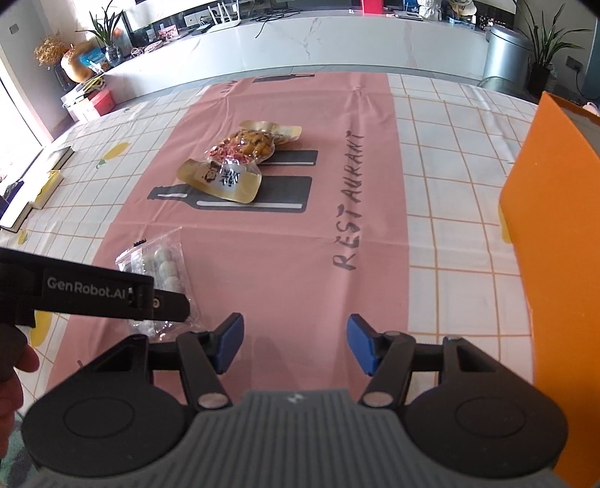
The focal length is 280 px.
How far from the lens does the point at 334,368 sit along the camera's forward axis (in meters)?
0.163

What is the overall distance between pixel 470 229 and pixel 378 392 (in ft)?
0.640

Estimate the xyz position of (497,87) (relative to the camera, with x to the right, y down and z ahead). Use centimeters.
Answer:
(106.7, -88.6, 101.4)

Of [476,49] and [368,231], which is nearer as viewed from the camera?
[368,231]

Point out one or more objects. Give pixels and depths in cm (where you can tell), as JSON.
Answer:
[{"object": "gold bag", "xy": [236, 165], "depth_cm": 25.2}, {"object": "grey bin", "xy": [506, 56]}, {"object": "mat", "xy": [285, 270], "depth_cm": 20.4}, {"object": "orange box", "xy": [555, 262]}]

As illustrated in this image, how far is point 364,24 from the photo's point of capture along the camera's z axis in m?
1.078

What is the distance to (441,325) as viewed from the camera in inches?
6.55

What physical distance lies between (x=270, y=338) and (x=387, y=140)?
22.7cm

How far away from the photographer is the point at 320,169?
0.257m

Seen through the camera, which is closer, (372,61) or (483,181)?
(483,181)

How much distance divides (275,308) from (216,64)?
68.80 inches

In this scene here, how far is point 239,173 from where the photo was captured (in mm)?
249

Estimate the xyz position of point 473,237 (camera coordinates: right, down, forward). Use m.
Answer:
(0.143, -0.013, 0.197)

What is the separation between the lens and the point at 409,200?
22.5cm

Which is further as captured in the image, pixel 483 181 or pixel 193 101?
pixel 193 101

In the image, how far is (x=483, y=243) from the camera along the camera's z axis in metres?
0.193

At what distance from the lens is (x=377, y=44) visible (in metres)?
1.168

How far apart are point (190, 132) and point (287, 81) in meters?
0.169
